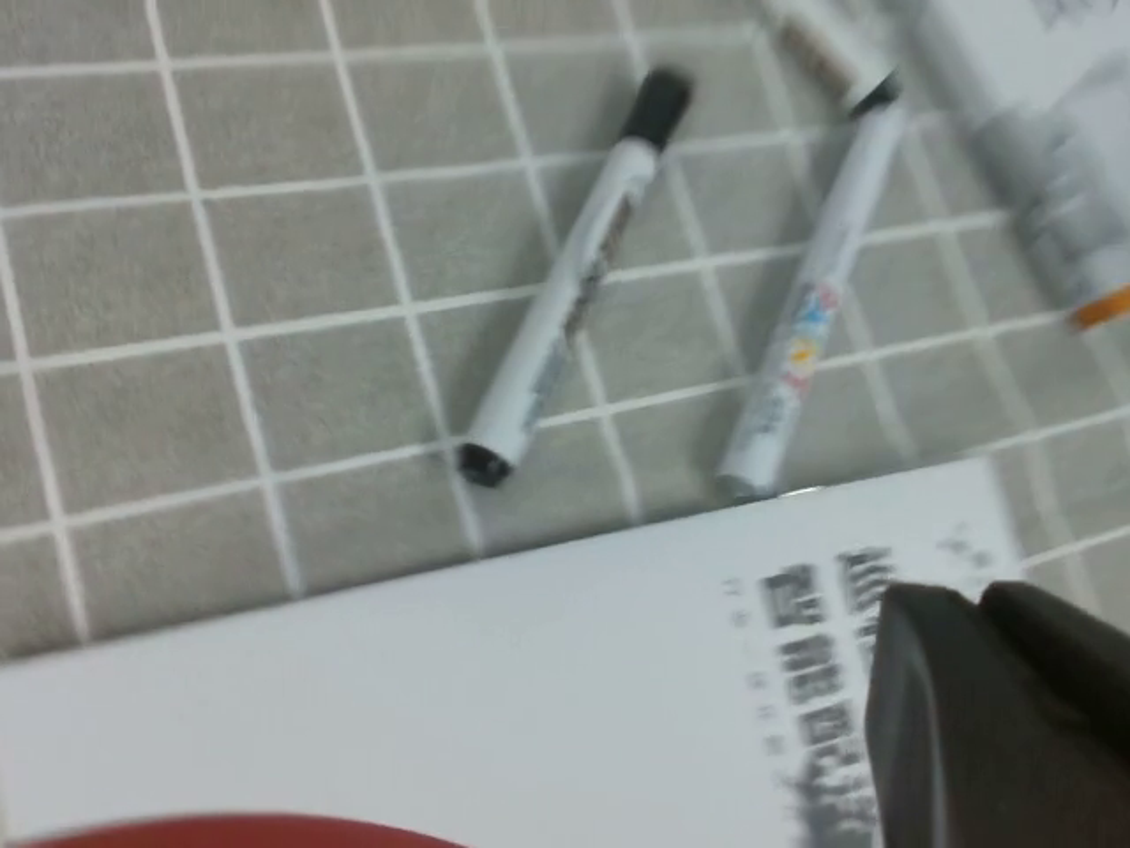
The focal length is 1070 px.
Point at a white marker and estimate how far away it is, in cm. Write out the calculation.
Position in the image: (516, 398)
Edges: (553, 266), (598, 288)
Span in the image = sqrt((598 - 553)^2 + (288 - 266)^2) = 50 px
True span: about 1.4 cm
Depth = focal length * true span / span in the image = 1070 * 1.4 / 50 = 30.0 cm
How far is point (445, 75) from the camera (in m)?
0.32
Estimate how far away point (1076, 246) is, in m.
0.36
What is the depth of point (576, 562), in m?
0.28
